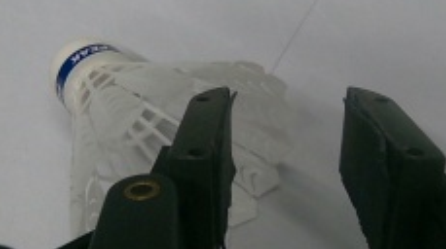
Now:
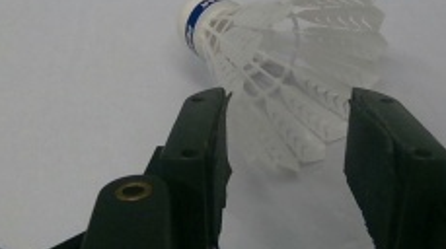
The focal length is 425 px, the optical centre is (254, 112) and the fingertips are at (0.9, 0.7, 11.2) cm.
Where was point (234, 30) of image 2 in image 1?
[112, 89]
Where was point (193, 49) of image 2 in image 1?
[64, 104]
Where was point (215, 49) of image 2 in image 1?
[83, 109]
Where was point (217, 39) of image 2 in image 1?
[89, 98]
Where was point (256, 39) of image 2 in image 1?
[135, 104]
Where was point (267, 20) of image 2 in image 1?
[154, 88]
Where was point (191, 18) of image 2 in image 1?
[63, 70]
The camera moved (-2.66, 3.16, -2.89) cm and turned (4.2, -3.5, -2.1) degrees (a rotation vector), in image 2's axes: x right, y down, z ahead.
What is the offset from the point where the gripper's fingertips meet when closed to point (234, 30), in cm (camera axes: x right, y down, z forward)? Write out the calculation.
Same point in image 1: (112, 89)
Lens distortion: small
With the camera's turn undone = (112, 89) rotated by (-4.2, 3.5, 2.1) degrees = (141, 116)
Shift in x = 141 - 234 = -93 px
Pixels from centre = 141 - 254 = -113 px
Depth = (focal length * move right - pixels from centre * move ahead) / shift = (425 * (-2.66) - (-113) * (-2.89)) / (-93) = (-1130.5 - 326.57) / (-93) = -1457.07 / (-93) = 15.7 cm
Right of the camera = (x - centre x) * depth / focal length = (234 - 254) * 15.7 / 425 = -0.7 cm
Down from the camera = (y - centre y) * depth / focal length = (30 - 112) * 15.7 / 425 = -3.0 cm
From the fingertips = (right, down, depth) - fingertips = (-0.7, -3.0, 15.7) - (0.9, 0.7, 11.2) = (-1.6, -3.7, 4.5) cm
Would the fingertips close on that exact spot? no
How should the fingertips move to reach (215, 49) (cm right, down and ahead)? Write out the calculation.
Same point in image 1: (83, 109)
Lens distortion: small
With the camera's turn undone = (83, 109) rotated by (-4.2, 3.5, 2.1) degrees = (112, 134)
Shift in x = 112 - 215 = -103 px
Pixels from centre = 112 - 254 = -142 px
Depth = (focal length * move right - pixels from centre * move ahead) / shift = (425 * (-2.66) - (-142) * (-2.89)) / (-103) = (-1130.5 - 410.38) / (-103) = -1540.88 / (-103) = 15.0 cm
Right of the camera = (x - centre x) * depth / focal length = (215 - 254) * 15.0 / 425 = -1.4 cm
Down from the camera = (y - centre y) * depth / focal length = (49 - 112) * 15.0 / 425 = -2.2 cm
From the fingertips = (right, down, depth) - fingertips = (-1.4, -2.2, 15.0) - (0.9, 0.7, 11.2) = (-2.3, -2.9, 3.8) cm
Would the fingertips close on that exact spot? no
